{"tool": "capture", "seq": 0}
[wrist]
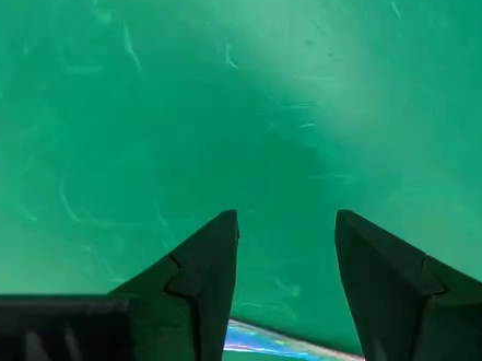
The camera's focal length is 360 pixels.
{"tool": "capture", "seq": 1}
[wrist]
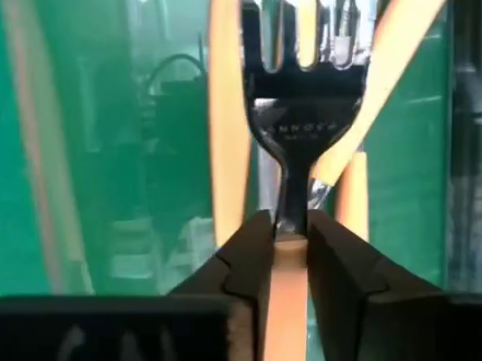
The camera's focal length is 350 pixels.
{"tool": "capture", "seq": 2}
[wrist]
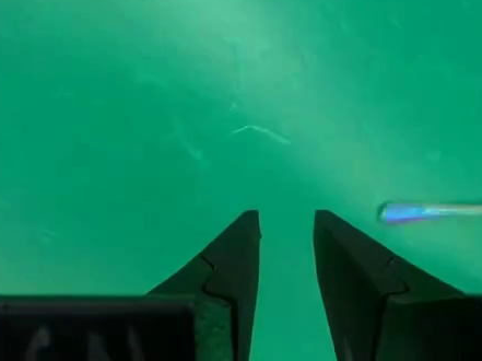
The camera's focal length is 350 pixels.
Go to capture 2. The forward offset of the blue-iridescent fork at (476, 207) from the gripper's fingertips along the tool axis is nineteen centimetres.
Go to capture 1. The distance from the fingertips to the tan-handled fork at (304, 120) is three centimetres.
